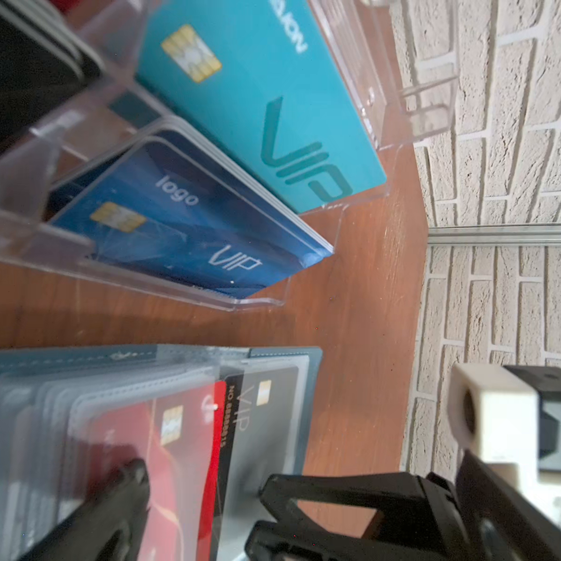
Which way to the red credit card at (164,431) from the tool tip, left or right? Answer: left
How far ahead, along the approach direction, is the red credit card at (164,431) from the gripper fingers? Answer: 1.3 cm
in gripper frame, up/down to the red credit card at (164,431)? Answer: 0.3 cm up
